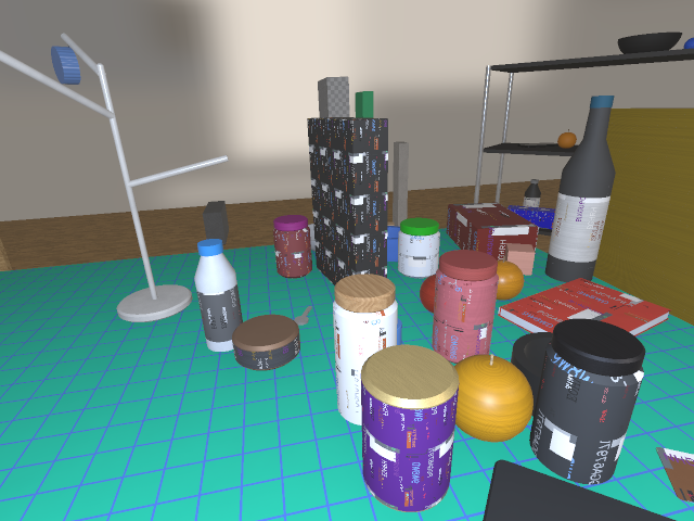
Query: What's the depth to the can near <408, 426>, in cm? Round it.
Result: 27 cm
Query: Judging from the image, how far is the surface at <534, 442> from the can near <408, 426>, in cm? Round it.
Result: 15 cm
Query: The jar near <586, 398> — depth, in cm? Round it.
Result: 29 cm
Query: Could you work out the distance between the box near <488, 228> and the jar near <586, 398>, in cm? Round it.
Result: 49 cm
Query: dist the surface at <246, 355> to the book near <583, 306>, in cm? Round it.
Result: 48 cm
Query: Tell me the distance from the viewpoint to the book near <583, 306>. Give it in cm. Round it.
Result: 57 cm
Query: What's farther from the viewpoint: the surface at <553, 483> or the box near <488, 228>?
Result: The box near <488, 228>
